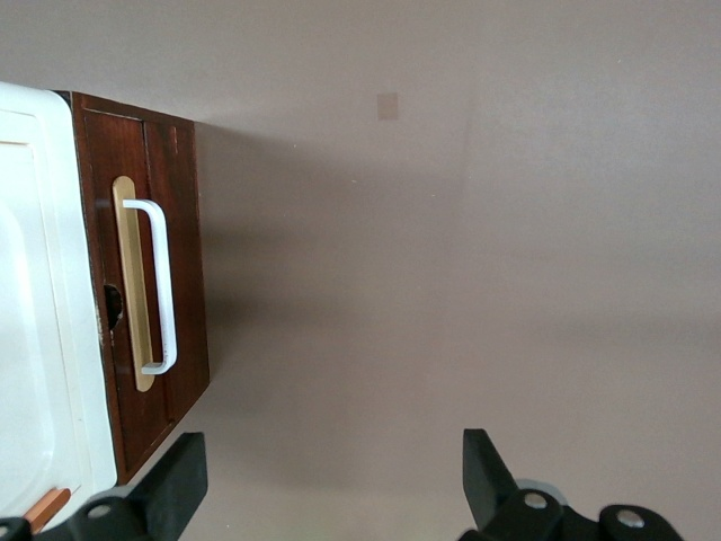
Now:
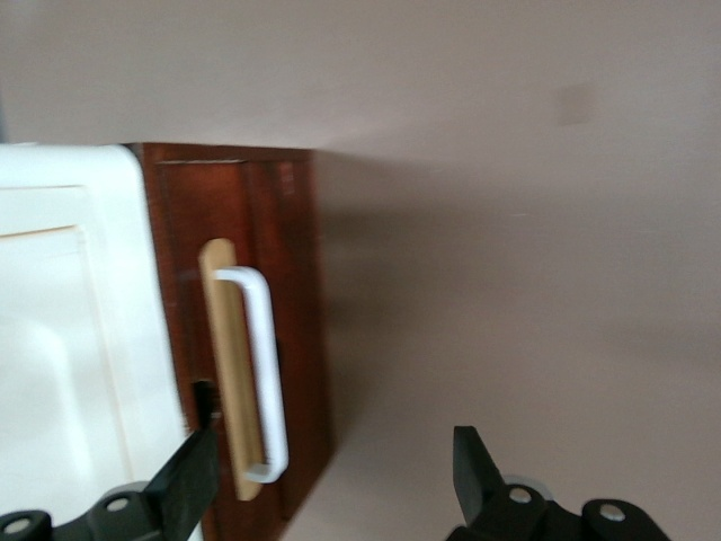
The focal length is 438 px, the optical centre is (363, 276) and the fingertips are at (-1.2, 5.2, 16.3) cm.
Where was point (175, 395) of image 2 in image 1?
[92, 289]
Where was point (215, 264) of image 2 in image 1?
[123, 195]
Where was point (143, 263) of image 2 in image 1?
[72, 183]
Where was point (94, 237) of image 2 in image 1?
[41, 155]
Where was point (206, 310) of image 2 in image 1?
[116, 229]
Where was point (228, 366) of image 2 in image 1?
[129, 278]
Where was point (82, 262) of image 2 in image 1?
[33, 172]
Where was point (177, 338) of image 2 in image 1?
[94, 246]
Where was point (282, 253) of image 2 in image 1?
[170, 199]
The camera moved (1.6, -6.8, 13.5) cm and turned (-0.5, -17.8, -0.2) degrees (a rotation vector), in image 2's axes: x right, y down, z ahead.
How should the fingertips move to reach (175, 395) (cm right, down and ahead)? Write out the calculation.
Same point in image 1: (92, 289)
Lens distortion: small
Without the rotation = (92, 289) rotated by (0.5, 17.8, 0.2) degrees = (254, 283)
Shift in y = 283 - 395 = -112 px
Pixels from centre = 283 - 276 = 7 px
Depth = (focal length * move down - pixels from centre * move ahead) / shift = (438 * (-6.8) - 7 * 13.5) / (-112) = (-2978.4 - 94.5) / (-112) = -3072.9 / (-112) = 27.4 cm
Right of the camera = (x - centre x) * depth / focal length = (175 - 363) * 27.4 / 438 = -11.8 cm
Down from the camera = (y - centre y) * depth / focal length = (395 - 276) * 27.4 / 438 = 7.4 cm
Offset = (right, down, depth) - fingertips = (-11.8, 7.4, 27.4) - (-1.2, 5.2, 16.3) = (-10.6, 2.2, 11.1) cm
If I closed now, would that point be between the fingertips? no
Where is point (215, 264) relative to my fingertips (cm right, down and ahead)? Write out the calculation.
Same point in image 1: (123, 195)
Lens distortion: small
Without the rotation = (123, 195) rotated by (0.5, 17.8, 0.2) degrees = (279, 199)
Shift in y = 199 - 264 = -65 px
Pixels from centre = 199 - 276 = -77 px
Depth = (focal length * move down - pixels from centre * move ahead) / shift = (438 * (-6.8) - (-77) * 13.5) / (-65) = (-2978.4 - (-1039.5)) / (-65) = -1938.9 / (-65) = 29.8 cm
Right of the camera = (x - centre x) * depth / focal length = (215 - 363) * 29.8 / 438 = -10.1 cm
Down from the camera = (y - centre y) * depth / focal length = (264 - 276) * 29.8 / 438 = -0.8 cm
Offset = (right, down, depth) - fingertips = (-10.1, -0.8, 29.8) - (-1.2, 5.2, 16.3) = (-8.9, -6.0, 13.5) cm
If I closed now, would that point be between the fingertips? no
